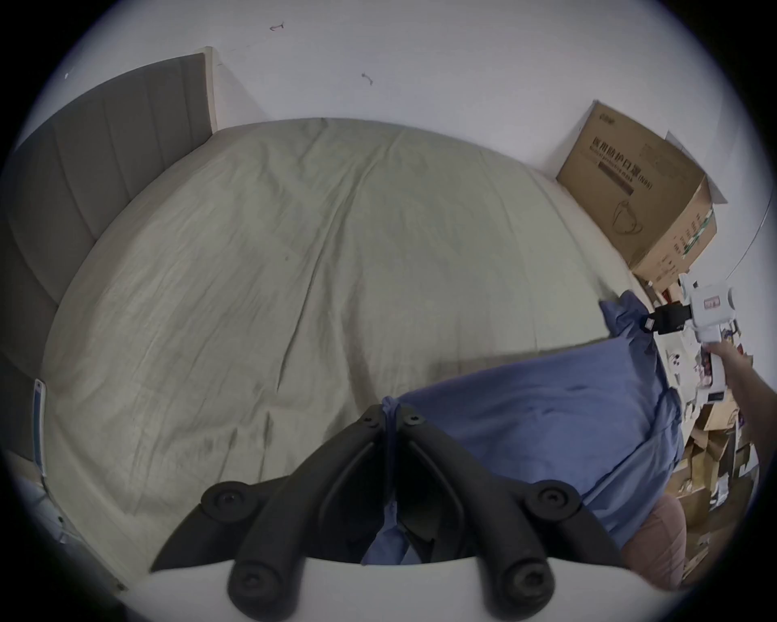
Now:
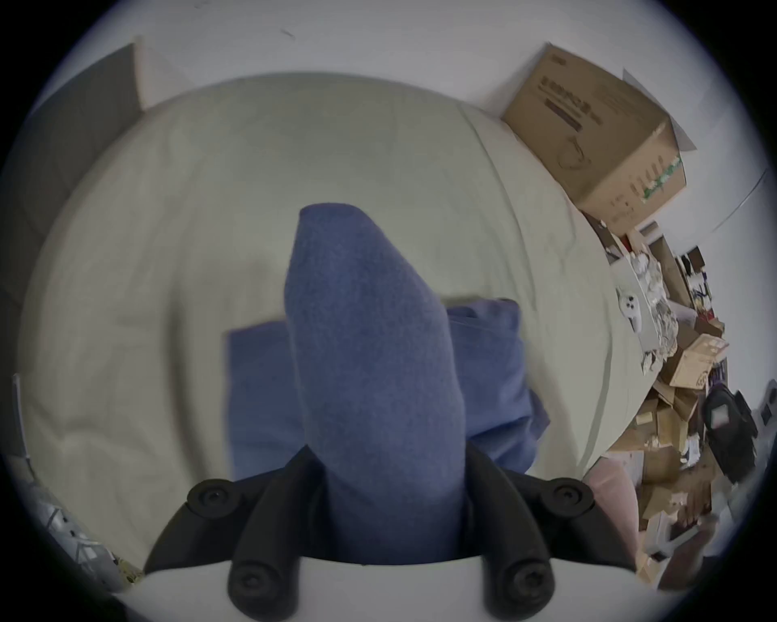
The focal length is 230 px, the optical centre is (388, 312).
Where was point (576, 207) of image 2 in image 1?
[631, 271]
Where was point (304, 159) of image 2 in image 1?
[455, 242]
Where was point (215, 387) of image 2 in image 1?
hidden
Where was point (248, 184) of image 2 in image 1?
[415, 262]
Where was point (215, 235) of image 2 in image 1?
[404, 319]
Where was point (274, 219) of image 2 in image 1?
[458, 309]
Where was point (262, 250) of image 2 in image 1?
[459, 343]
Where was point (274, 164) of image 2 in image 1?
[431, 243]
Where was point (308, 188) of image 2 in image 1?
[474, 278]
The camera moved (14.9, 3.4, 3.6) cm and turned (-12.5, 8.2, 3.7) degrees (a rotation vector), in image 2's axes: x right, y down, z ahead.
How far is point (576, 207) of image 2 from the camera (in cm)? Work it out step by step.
Same point in image 1: (631, 271)
Lens distortion: too large to triangulate
Estimated depth ≈ 51.6 cm
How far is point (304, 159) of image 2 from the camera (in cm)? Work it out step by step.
Same point in image 1: (455, 242)
Lens distortion: too large to triangulate
Estimated depth ≈ 24.1 cm
